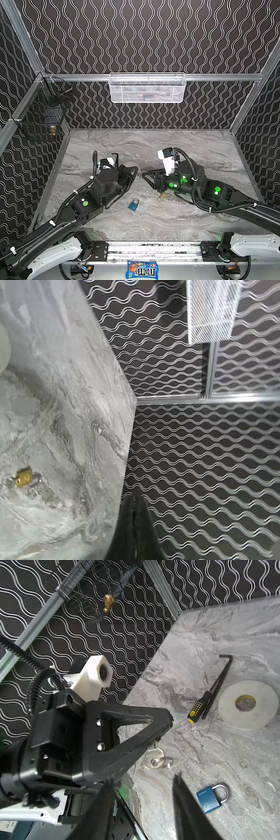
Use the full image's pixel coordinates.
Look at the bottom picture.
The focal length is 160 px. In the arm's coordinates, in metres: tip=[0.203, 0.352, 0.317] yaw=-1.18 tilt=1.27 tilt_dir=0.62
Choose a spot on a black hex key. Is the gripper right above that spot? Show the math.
Black hex key: pixel (221, 676)
Spot straight below the gripper: (241, 823)
Gap right in the image ≈ 0.070 m, after correcting for the viewing angle (in raw pixels, the point is left of the landing spot)
Gap up in the image ≈ 0.304 m
Image right, in the arm's axes = (cos(yaw), sin(yaw)) = (cos(-1.18), sin(-1.18)) = (0.381, -0.925)
Image up, in the arm's axes = (-sin(yaw), cos(yaw)) = (0.925, 0.381)
Move = gap right × image right + gap up × image up = 0.070 × (0.381, -0.925) + 0.304 × (0.925, 0.381) = (0.308, 0.051) m
New position = tip + move = (0.203, 0.352) + (0.308, 0.051) = (0.511, 0.403) m
Distance to move = √(0.308² + 0.051²) = 0.312 m
Lined up (within 0.02 m)? 0.312 ≥ 0.02, so no
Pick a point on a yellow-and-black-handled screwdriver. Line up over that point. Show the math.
Yellow-and-black-handled screwdriver: pixel (199, 705)
Spot straight below the gripper: (241, 823)
Gap right in the image ≈ -0.006 m
Gap up in the image ≈ 0.232 m
Image right, in the arm's axes = (cos(yaw), sin(yaw)) = (cos(-1.18), sin(-1.18)) = (0.381, -0.925)
Image up, in the arm's axes = (-sin(yaw), cos(yaw)) = (0.925, 0.381)
Move = gap right × image right + gap up × image up = -0.006 × (0.381, -0.925) + 0.232 × (0.925, 0.381) = (0.212, 0.094) m
New position = tip + move = (0.203, 0.352) + (0.212, 0.094) = (0.415, 0.446) m
Distance to move = √(0.212² + 0.094²) = 0.232 m
Already lined up (within 0.02 m)? 0.232 ≥ 0.02, so no
